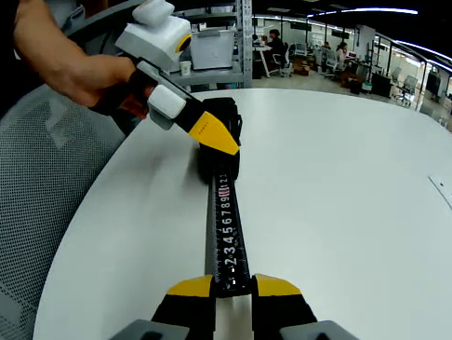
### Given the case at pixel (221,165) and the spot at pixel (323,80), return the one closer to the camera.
The case at pixel (221,165)

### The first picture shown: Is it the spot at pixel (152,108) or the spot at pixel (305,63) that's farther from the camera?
The spot at pixel (305,63)

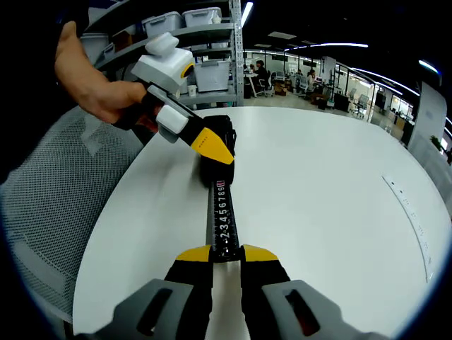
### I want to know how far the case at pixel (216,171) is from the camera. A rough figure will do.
8 inches

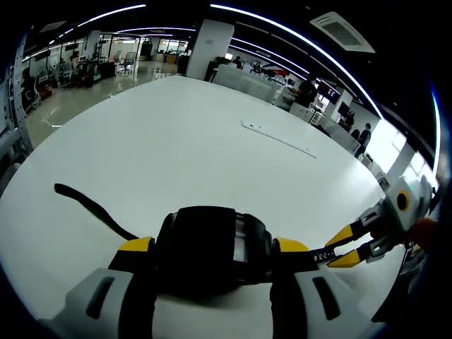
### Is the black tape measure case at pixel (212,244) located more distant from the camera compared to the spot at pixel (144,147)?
No

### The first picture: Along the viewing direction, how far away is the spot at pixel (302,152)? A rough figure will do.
11 inches

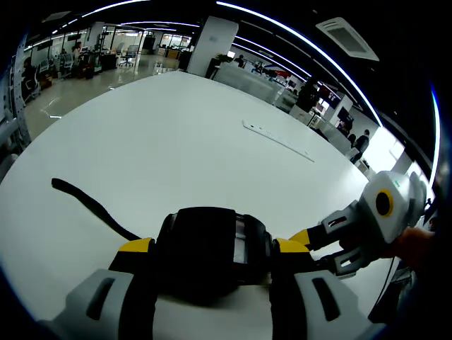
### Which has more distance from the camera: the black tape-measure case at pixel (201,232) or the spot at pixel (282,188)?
The spot at pixel (282,188)

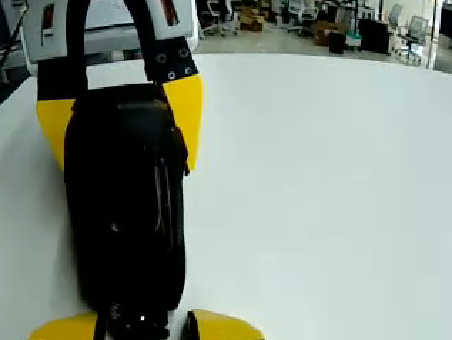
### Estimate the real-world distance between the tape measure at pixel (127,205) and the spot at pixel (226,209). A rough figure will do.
4 inches

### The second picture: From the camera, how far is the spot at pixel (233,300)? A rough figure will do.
4 inches

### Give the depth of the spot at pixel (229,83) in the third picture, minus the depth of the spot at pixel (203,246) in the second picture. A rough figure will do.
32 inches

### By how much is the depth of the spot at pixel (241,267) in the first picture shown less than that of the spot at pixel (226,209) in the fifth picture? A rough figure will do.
3 inches

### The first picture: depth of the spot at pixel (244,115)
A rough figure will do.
16 inches

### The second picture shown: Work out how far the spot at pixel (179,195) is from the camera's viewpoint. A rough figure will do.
8 inches

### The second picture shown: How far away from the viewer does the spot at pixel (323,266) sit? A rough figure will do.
5 inches

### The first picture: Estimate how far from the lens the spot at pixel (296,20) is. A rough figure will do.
172 inches

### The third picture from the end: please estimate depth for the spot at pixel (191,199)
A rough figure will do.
7 inches

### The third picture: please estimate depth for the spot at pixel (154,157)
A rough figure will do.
9 inches

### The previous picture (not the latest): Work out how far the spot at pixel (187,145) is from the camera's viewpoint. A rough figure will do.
10 inches

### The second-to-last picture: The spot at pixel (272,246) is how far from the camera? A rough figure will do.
4 inches

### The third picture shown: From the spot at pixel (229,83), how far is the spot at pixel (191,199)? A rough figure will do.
38 inches

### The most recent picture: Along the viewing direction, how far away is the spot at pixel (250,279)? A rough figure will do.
6 inches

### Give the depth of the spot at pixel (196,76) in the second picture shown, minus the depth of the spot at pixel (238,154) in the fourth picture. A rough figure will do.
27 inches

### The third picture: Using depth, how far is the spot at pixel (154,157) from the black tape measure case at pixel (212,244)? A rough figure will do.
8 inches

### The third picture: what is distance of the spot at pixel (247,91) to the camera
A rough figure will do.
36 inches

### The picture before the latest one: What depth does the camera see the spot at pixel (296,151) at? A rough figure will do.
18 inches

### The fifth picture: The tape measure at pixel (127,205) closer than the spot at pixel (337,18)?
Yes

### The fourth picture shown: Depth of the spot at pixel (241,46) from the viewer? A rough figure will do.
175 inches

